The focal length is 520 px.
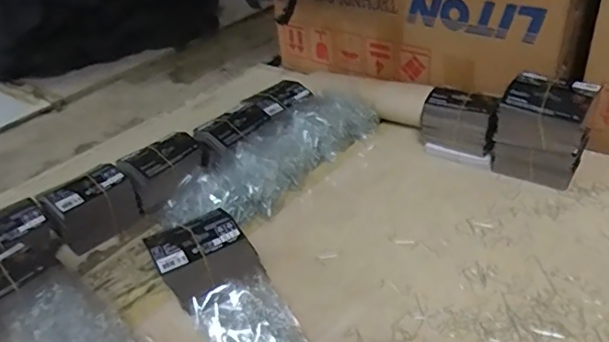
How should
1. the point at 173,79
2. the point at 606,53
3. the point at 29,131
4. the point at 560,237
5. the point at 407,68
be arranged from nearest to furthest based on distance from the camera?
the point at 560,237 < the point at 606,53 < the point at 407,68 < the point at 29,131 < the point at 173,79

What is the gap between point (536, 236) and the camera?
2.084ft

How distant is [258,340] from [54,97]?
0.816 meters

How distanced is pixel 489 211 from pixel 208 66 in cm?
73.6

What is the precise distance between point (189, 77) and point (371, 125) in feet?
1.584

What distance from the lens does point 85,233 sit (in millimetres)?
670

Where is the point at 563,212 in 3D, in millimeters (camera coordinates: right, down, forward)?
(326, 53, 662)

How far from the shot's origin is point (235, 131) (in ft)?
2.530

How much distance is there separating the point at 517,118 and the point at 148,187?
19.42 inches

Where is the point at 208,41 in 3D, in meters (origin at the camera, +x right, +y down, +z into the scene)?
(-0.236, -0.317, 1.279)

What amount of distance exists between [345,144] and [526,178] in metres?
0.266

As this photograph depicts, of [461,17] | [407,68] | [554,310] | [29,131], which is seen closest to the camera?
[554,310]

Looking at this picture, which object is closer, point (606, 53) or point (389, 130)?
point (606, 53)

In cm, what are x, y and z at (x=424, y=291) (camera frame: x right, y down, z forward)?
(13.0, 13.1, 57.1)

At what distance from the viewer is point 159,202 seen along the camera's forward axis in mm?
723

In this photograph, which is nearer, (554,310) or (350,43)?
(554,310)

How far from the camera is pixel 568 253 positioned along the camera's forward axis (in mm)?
605

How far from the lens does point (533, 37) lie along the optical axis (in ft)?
2.474

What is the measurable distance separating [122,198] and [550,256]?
1.756 ft

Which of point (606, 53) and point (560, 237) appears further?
point (606, 53)

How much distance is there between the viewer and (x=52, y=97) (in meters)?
1.092

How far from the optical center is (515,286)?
57.3 centimetres

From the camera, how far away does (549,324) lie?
0.528m
